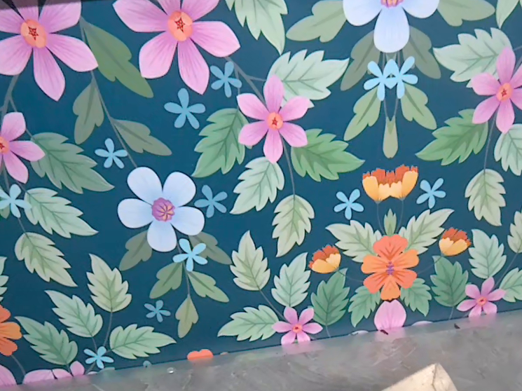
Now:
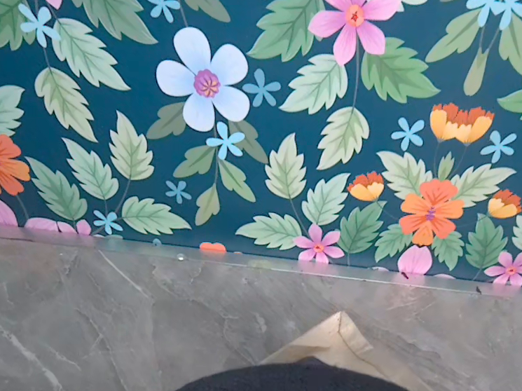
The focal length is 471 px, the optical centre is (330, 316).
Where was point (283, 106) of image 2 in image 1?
[233, 210]
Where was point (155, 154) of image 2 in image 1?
[130, 282]
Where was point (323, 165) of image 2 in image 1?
[281, 251]
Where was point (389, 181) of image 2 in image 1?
[344, 250]
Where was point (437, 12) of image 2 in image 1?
[342, 100]
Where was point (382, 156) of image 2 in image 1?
[331, 229]
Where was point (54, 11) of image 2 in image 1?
[23, 185]
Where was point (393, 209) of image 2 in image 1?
[355, 273]
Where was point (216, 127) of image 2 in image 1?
[178, 244]
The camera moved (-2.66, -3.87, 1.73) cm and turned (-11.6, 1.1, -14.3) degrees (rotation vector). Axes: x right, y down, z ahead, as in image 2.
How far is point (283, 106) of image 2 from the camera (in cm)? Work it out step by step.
Match in image 1: (233, 210)
Lens distortion: small, but non-square pixels can throw off triangulation
Estimated depth ≈ 45.4 cm
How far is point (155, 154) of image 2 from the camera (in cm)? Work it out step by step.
Match in image 1: (130, 282)
Lens distortion: small, but non-square pixels can throw off triangulation
Estimated depth ≈ 49.5 cm
